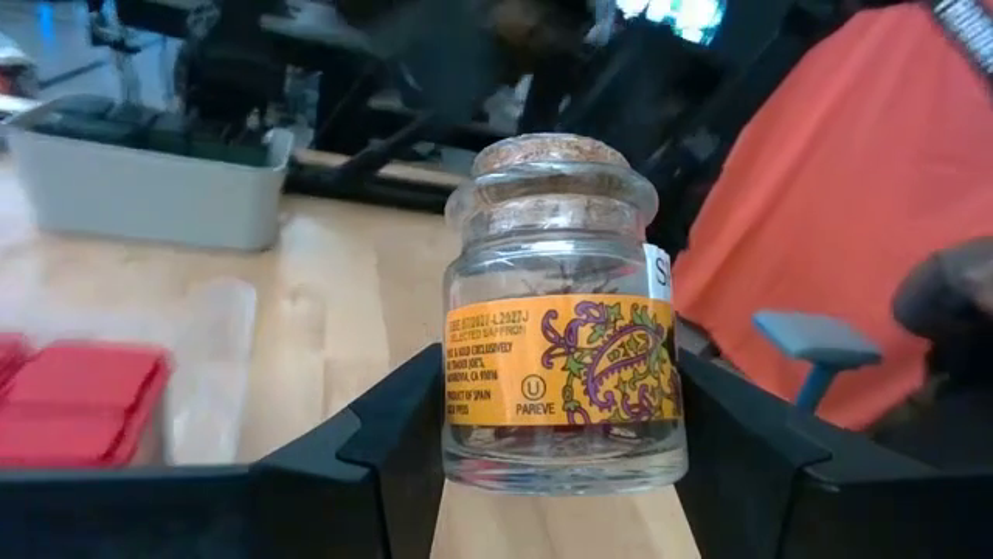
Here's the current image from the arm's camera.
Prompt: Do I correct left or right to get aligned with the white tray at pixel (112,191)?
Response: My answer: left.

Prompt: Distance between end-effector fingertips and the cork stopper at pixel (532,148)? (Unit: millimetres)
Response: Around 48 millimetres, I'd say.

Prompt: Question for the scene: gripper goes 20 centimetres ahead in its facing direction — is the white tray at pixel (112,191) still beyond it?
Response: Yes

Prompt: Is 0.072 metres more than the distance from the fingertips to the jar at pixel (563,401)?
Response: Yes

